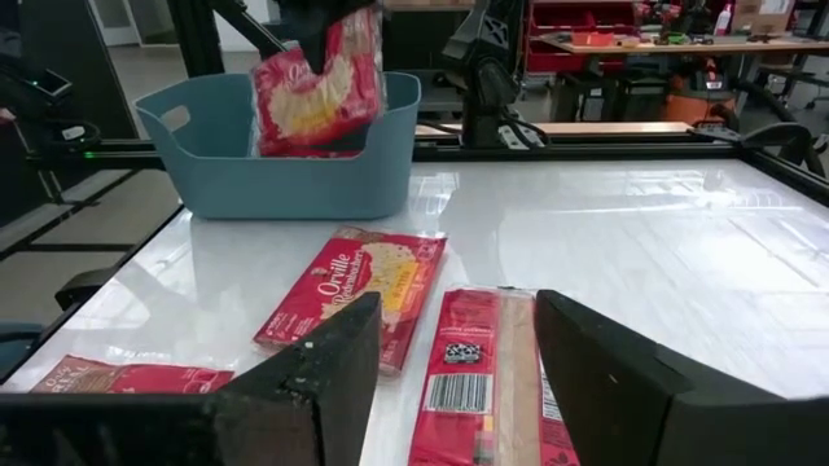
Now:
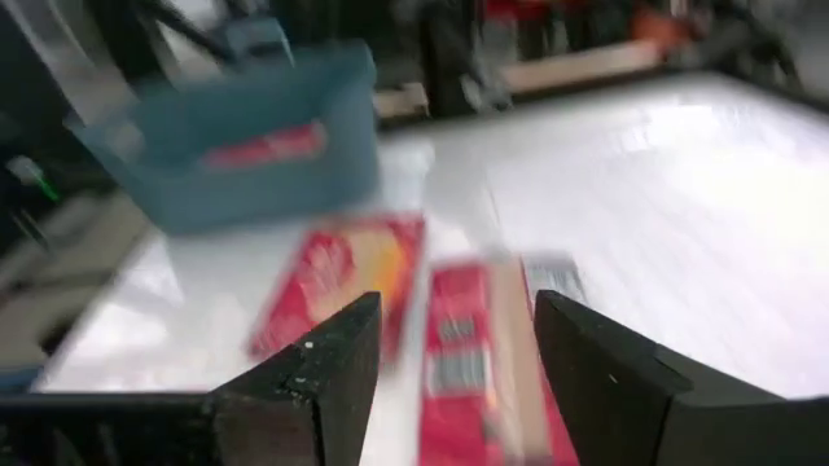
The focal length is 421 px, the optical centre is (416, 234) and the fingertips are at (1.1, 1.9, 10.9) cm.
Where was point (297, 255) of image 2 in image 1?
[317, 258]
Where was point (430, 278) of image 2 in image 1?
[442, 299]
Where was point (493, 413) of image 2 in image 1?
[488, 439]
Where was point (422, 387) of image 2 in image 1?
[422, 406]
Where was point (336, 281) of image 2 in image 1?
[350, 288]
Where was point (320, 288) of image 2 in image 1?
[334, 293]
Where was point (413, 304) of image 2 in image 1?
[422, 323]
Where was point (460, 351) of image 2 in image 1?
[463, 374]
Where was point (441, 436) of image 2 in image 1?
[434, 455]
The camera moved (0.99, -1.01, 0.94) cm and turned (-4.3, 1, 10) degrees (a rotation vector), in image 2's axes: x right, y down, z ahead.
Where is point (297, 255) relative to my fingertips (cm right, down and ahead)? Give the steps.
Same point in image 1: (317, 258)
Lens distortion: small
With the camera's turn undone = (317, 258) rotated by (4.3, -1, -10) degrees = (312, 244)
Parallax in x = 312 − 297 = 15 px
Pixels from centre = 312 − 416 = -104 px
Depth = (focal length × move right − pixels from centre × move ahead) ÷ parallax = (421 × 0.99 − (-104) × 0.94) ÷ 15 = (416.79 − (-97.76)) ÷ 15 = 514.55 ÷ 15 = 34.3 cm
Right of the camera = (x − centre x) × depth ÷ focal length = (297 − 416) × 34.3 ÷ 421 = -9.7 cm
Down from the camera = (y − centre y) × depth ÷ focal length = (255 − 234) × 34.3 ÷ 421 = 1.7 cm
Offset = (right, down, depth) − fingertips = (-9.7, 1.7, 34.3) − (1.1, 1.9, 10.9) = (-10.8, -0.2, 23.4) cm
Between the fingers? no
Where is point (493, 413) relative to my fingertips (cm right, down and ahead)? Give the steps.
Same point in image 1: (488, 439)
Lens distortion: small
With the camera's turn undone = (488, 439) rotated by (4.3, -1, -10) degrees = (509, 387)
Parallax in y = 387 − 413 = -26 px
Pixels from centre = 387 − 234 = 153 px
Depth = (focal length × move down − pixels from centre × move ahead) ÷ parallax = (421 × (-1.01) − 153 × 0.94) ÷ (-26) = (-425.21 − 143.82) ÷ (-26) = -569.03 ÷ (-26) = 21.9 cm
Right of the camera = (x − centre x) × depth ÷ focal length = (493 − 416) × 21.9 ÷ 421 = 4.0 cm
Down from the camera = (y − centre y) × depth ÷ focal length = (413 − 234) × 21.9 ÷ 421 = 9.3 cm
Offset = (right, down, depth) − fingertips = (4.0, 9.3, 21.9) − (1.1, 1.9, 10.9) = (2.9, 7.4, 11.0) cm
Between the fingers? no
